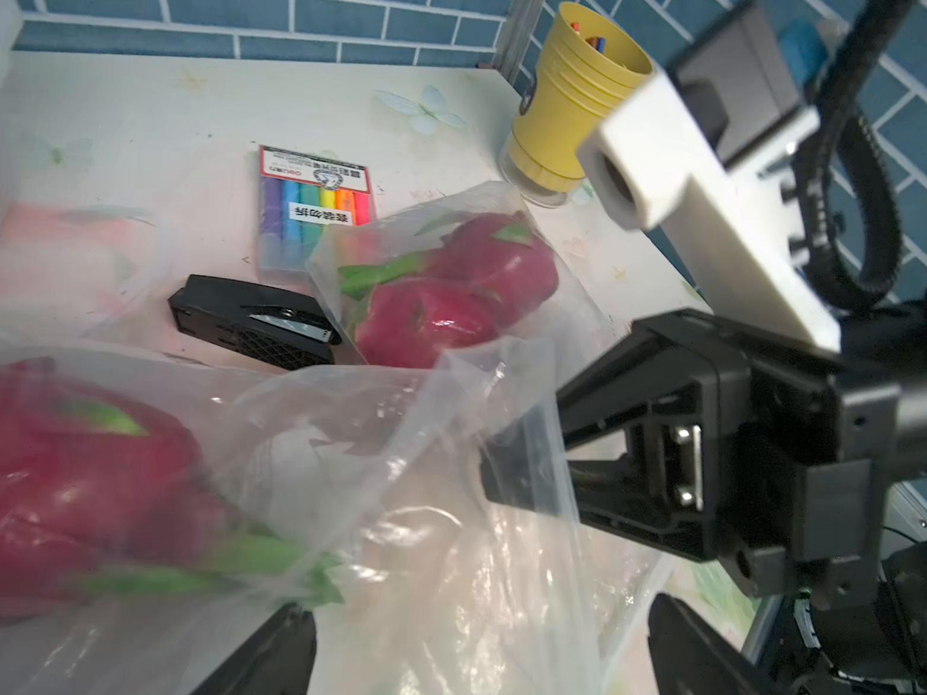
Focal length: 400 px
Could you estimate how far the marker pack near column 305, row 209 is from the fingertips of the gripper? Report lengths in inches.
13.0
how far do I still have to push forward to be even with the stapler near column 251, row 326
Report lengths in inches.
6.9
My fingers vs the stapler near column 251, row 326: how far apart, left to right? Report lengths in inches. Count right as positive.
-5.7
